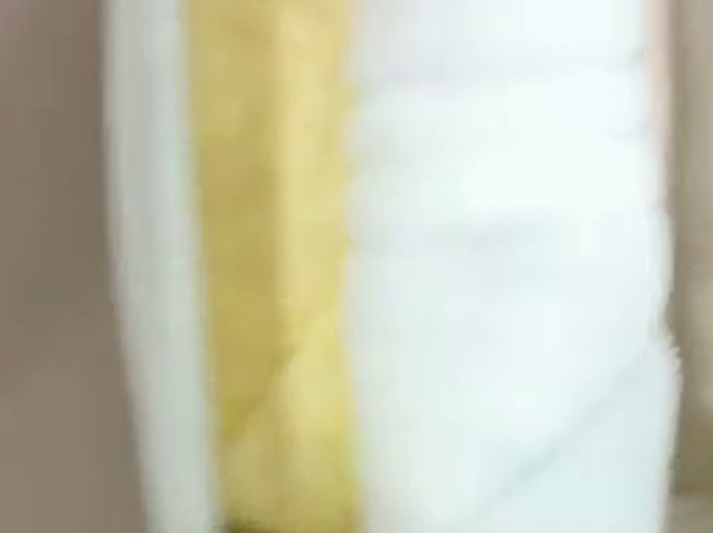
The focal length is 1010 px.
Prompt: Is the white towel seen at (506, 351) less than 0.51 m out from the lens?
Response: yes

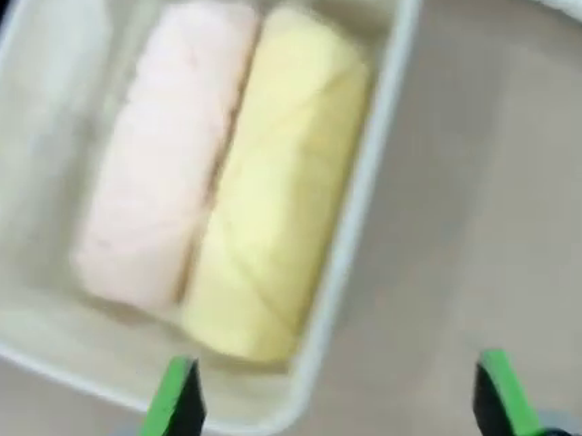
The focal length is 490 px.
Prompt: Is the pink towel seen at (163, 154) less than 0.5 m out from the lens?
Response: yes

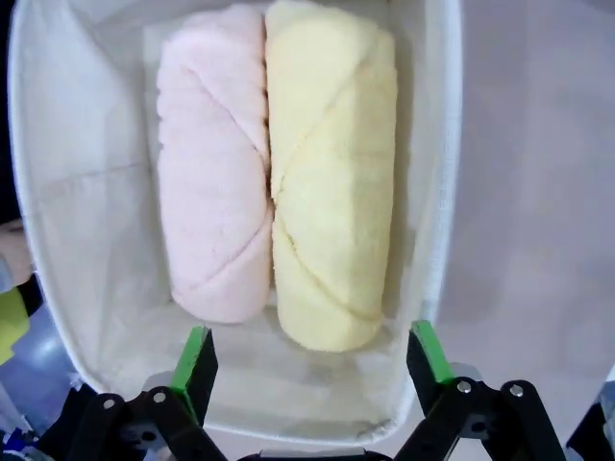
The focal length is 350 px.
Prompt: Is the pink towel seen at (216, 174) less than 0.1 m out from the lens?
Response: no

